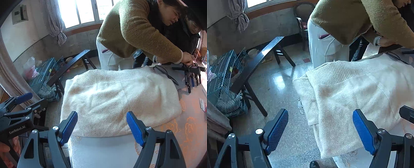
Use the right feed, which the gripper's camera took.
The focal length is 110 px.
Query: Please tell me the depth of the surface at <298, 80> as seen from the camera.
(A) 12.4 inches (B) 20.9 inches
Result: A
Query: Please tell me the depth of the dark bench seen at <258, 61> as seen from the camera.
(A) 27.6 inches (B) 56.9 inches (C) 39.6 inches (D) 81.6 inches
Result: C
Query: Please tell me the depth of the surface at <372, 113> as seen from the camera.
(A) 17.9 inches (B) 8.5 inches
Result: B
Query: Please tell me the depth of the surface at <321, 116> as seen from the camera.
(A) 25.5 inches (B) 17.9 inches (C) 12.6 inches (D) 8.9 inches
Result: D
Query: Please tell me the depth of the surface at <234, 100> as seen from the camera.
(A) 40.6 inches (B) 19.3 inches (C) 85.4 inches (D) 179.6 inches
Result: A
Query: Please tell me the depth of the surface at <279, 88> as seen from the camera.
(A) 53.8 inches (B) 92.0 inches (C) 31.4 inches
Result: A
